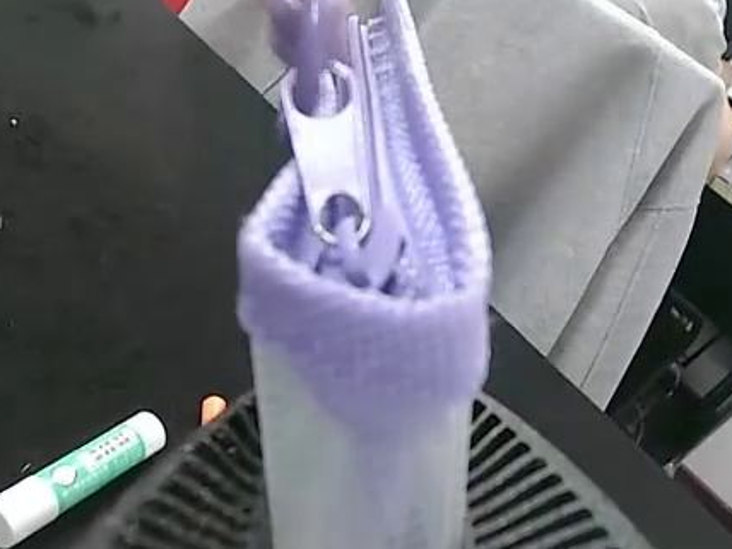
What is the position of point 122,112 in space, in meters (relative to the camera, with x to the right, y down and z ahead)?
(-0.174, -0.117, 0.569)

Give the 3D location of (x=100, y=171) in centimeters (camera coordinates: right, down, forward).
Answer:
(-16.8, -6.5, 50.5)

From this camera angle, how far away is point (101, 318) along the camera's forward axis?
415 mm

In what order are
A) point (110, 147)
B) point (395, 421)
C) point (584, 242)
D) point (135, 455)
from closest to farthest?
point (395, 421)
point (135, 455)
point (110, 147)
point (584, 242)

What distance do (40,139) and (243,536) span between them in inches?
18.26

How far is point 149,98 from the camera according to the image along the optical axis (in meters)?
0.60

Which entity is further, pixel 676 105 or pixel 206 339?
pixel 676 105

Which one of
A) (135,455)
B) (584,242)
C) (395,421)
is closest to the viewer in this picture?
(395,421)

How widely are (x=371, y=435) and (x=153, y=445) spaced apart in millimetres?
289

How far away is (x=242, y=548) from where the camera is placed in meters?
0.09

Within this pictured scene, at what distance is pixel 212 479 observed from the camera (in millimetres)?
101

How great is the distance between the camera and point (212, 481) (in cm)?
10.1

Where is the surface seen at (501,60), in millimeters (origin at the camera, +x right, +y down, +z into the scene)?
(129, -204, 726)

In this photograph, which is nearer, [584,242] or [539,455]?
[539,455]

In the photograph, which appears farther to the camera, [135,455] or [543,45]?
[543,45]

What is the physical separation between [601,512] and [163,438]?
0.973 ft

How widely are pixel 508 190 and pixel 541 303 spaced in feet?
0.39

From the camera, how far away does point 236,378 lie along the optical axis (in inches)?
16.78

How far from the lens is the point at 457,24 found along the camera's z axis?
727mm

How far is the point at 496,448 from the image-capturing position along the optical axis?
104 millimetres

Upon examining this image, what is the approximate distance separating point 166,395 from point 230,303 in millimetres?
85

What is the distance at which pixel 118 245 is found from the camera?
1.516 ft

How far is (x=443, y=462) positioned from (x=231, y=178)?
498 millimetres
